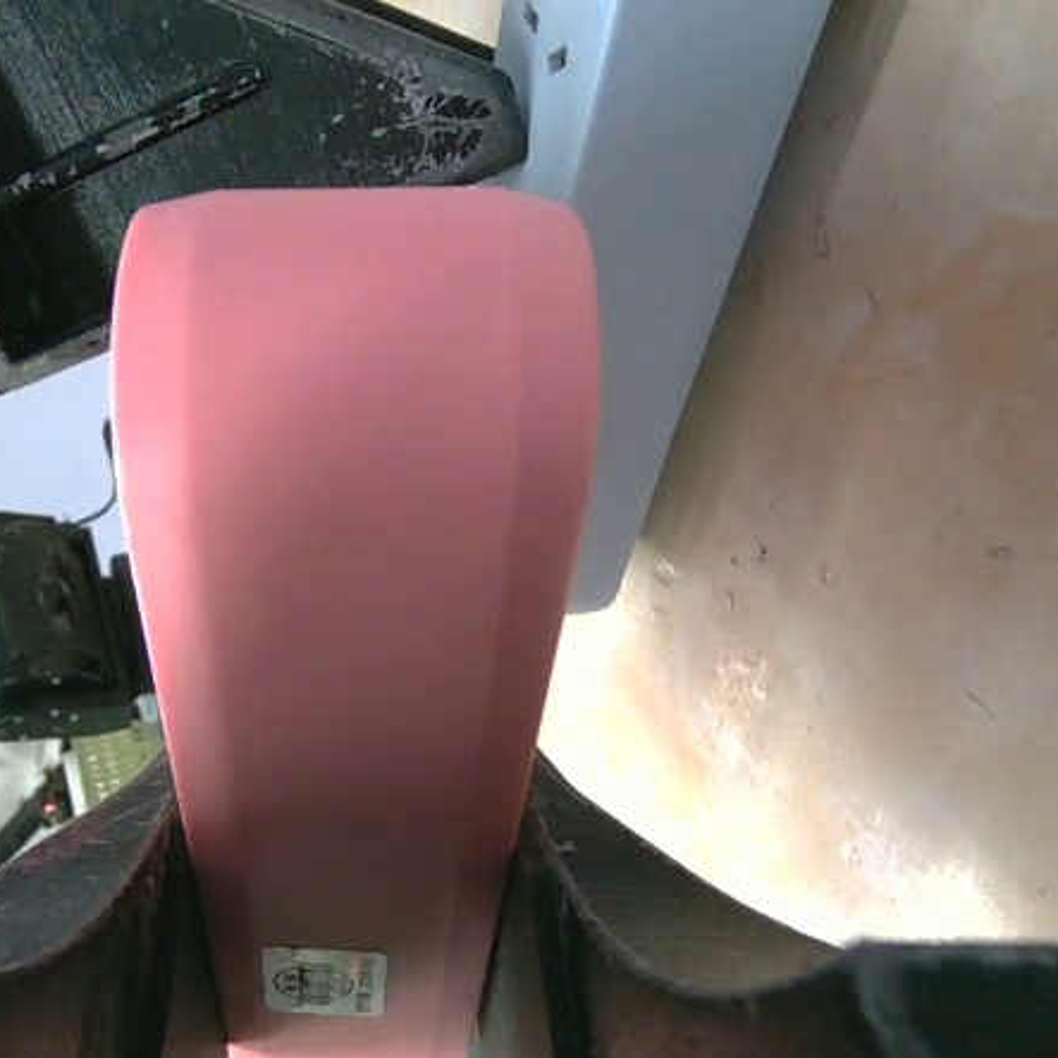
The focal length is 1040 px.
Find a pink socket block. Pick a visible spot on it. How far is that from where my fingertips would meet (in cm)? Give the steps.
Where the fingertips would meet: at (360, 723), depth: about 14.9 cm
Pink socket block: at (354, 328), depth: about 6.6 cm
Forward = object depth - fingertip depth = 6.6 - 14.9 = -8.3 cm
Right of the fingertips: about 0.2 cm
Down from the fingertips: about -3.6 cm
Straight-line distance = sqrt(forward^2 + right^2 + down^2) = sqrt((-8.3)^2 + 0.2^2 + (-3.6)^2) = 9.0 cm
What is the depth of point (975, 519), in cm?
12.2
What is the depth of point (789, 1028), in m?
0.043
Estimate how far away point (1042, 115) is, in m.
0.104
